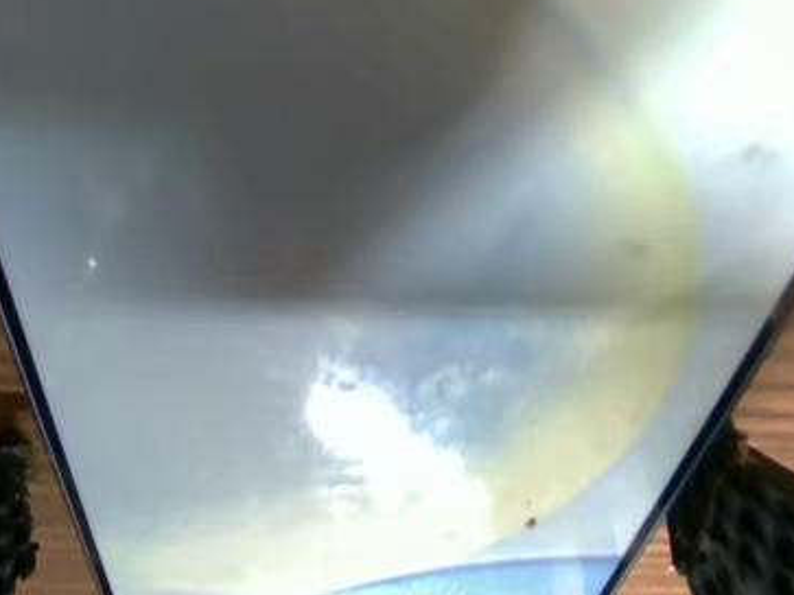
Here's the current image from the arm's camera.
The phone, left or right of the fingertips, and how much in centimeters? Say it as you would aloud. right: one centimetre
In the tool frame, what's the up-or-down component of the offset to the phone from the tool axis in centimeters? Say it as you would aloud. up: five centimetres
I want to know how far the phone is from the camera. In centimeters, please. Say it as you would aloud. six centimetres
